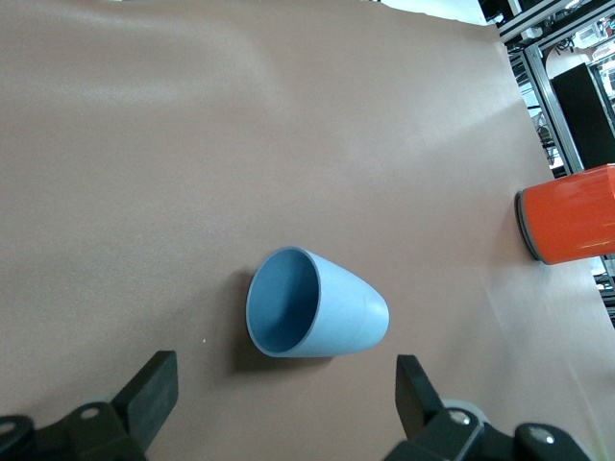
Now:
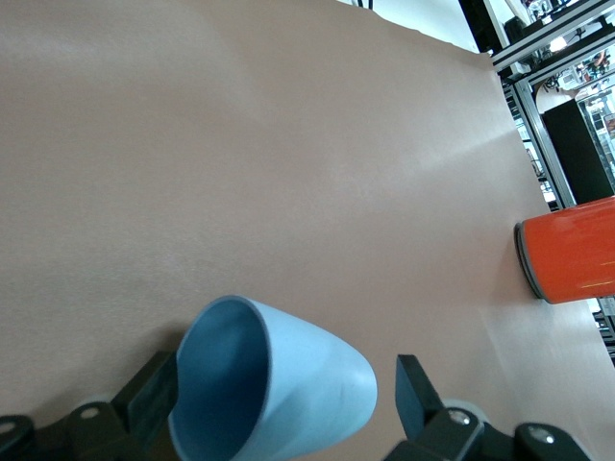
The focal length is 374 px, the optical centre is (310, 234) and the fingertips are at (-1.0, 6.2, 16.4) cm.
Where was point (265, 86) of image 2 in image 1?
[294, 91]
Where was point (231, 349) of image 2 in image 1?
[284, 288]
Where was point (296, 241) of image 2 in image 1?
[323, 216]
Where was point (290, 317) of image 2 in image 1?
[330, 263]
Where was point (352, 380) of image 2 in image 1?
[371, 308]
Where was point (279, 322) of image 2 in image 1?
[323, 265]
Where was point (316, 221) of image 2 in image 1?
[338, 199]
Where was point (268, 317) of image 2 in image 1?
[316, 261]
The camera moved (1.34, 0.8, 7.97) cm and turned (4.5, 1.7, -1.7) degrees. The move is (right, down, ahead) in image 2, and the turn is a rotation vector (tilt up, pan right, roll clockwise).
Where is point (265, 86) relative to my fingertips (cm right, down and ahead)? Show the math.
Same point in image 1: (294, 91)
Lens distortion: small
Corrected for the turn = (294, 91) rotated by (-4.5, -1.7, 1.7) degrees = (287, 123)
Disparity in y = 123 - 86 = 37 px
Pixels from centre = 123 - 234 = -111 px
Depth = (focal length * move down - pixels from centre * move ahead) / disparity = (374 * 0.8 - (-111) * 7.97) / 37 = (299.2 - (-884.67)) / 37 = 1183.87 / 37 = 32.0 cm
Right of the camera = (x - centre x) * depth / focal length = (265 - 310) * 32.0 / 374 = -3.9 cm
Down from the camera = (y - centre y) * depth / focal length = (86 - 234) * 32.0 / 374 = -12.7 cm
Offset = (right, down, depth) - fingertips = (-3.9, -12.7, 32.0) - (-1.0, 6.2, 16.4) = (-2.9, -18.9, 15.6) cm
Would the fingertips close on that exact spot? no
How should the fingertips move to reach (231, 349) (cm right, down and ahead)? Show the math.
Same point in image 1: (284, 288)
Lens distortion: small
Corrected for the turn = (284, 288) rotated by (-4.5, -1.7, 1.7) degrees = (270, 318)
Disparity in x = 270 - 231 = 39 px
Pixels from centre = 270 - 310 = -40 px
Depth = (focal length * move right - pixels from centre * move ahead) / disparity = (374 * 1.34 - (-40) * 7.97) / 39 = (501.16 - (-318.8)) / 39 = 819.96 / 39 = 21.0 cm
Right of the camera = (x - centre x) * depth / focal length = (231 - 310) * 21.0 / 374 = -4.4 cm
Down from the camera = (y - centre y) * depth / focal length = (349 - 234) * 21.0 / 374 = 6.5 cm
Offset = (right, down, depth) - fingertips = (-4.4, 6.5, 21.0) - (-1.0, 6.2, 16.4) = (-3.4, 0.3, 4.6) cm
Would the fingertips close on that exact spot? no
